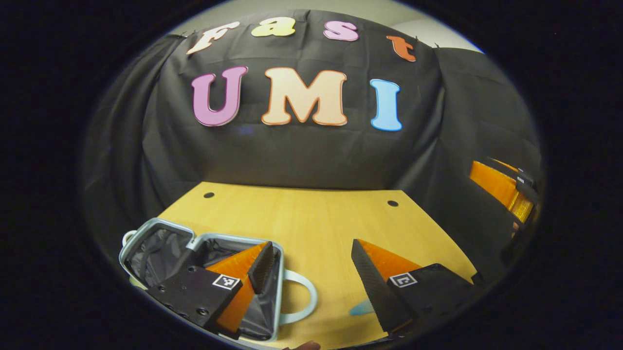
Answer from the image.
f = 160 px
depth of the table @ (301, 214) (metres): 0.539
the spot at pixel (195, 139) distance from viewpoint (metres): 0.569
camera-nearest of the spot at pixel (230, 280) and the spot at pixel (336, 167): spot at pixel (230, 280)
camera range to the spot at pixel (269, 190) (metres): 0.689
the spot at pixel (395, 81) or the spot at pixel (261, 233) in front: spot at pixel (261, 233)
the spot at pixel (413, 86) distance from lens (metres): 0.538
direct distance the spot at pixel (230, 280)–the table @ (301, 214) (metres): 0.482
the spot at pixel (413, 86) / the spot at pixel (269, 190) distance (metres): 0.950
